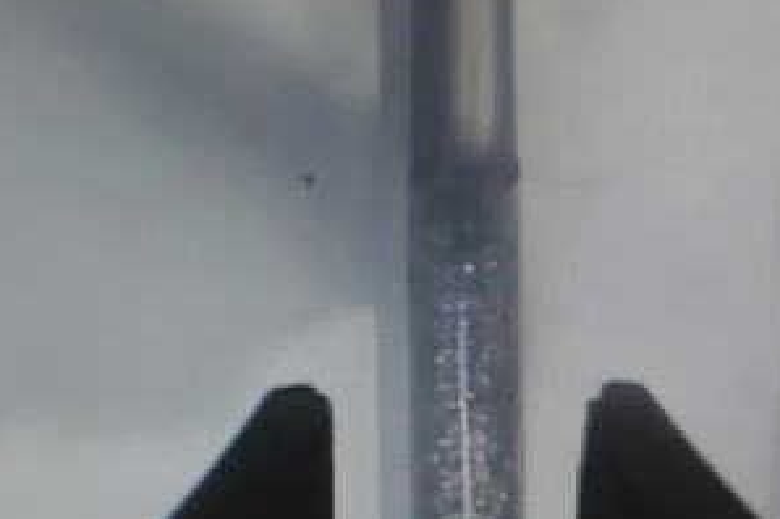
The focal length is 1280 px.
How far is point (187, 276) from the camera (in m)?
0.17
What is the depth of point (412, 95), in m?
0.16
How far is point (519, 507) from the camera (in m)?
0.17
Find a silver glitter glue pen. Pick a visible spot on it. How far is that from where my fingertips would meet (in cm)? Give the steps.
Where the fingertips would meet: pixel (459, 475), depth ≈ 12.0 cm
Silver glitter glue pen: pixel (461, 412), depth ≈ 16.5 cm
Ahead = object depth - fingertip depth = 16.5 - 12.0 = 4.5 cm
Right of the fingertips ≈ 0.1 cm
Down from the fingertips ≈ 0.4 cm
Distance = √(ahead² + right² + down²) = √(4.5² + 0.1² + 0.4²) = 4.5 cm
